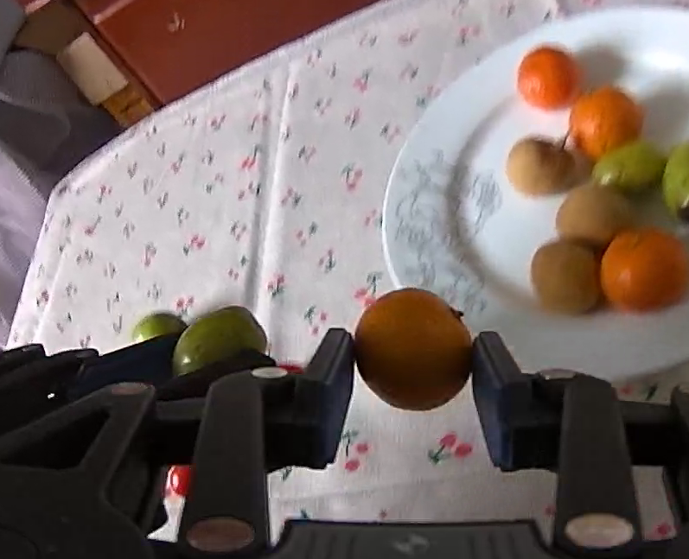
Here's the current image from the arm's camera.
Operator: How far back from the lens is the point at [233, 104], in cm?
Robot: I'd say 45.7 cm.
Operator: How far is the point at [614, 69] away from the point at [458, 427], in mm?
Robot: Roughly 190 mm.
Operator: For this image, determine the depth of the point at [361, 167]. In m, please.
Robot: The depth is 0.352 m.
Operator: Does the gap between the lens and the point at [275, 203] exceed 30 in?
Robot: no
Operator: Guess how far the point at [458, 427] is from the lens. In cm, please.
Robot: It's about 24.1 cm away.
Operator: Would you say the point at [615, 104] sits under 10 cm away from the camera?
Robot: no
